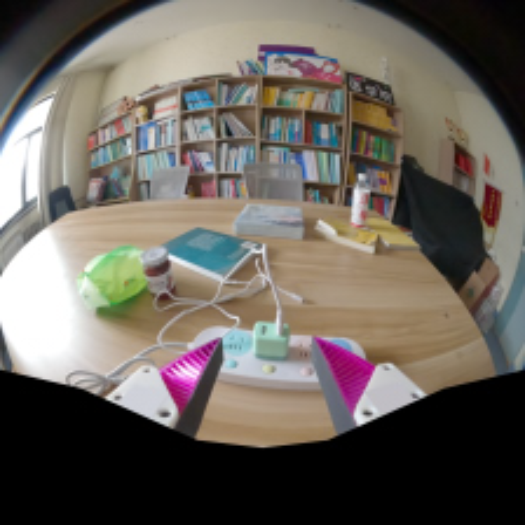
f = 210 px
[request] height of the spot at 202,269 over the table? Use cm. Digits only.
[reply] 1.6
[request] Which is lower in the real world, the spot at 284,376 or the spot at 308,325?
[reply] spot at 308,325
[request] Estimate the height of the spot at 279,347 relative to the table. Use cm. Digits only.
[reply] 6.0
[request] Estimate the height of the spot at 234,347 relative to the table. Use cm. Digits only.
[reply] 3.2
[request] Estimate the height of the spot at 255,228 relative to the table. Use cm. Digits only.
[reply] 2.6
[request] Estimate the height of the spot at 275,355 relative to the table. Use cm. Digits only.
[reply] 4.3
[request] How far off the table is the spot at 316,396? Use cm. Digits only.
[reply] 0.0
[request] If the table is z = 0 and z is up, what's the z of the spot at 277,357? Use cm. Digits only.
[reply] 3.8
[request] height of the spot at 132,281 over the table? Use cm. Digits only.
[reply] 3.5
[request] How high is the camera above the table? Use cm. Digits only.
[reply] 25.9
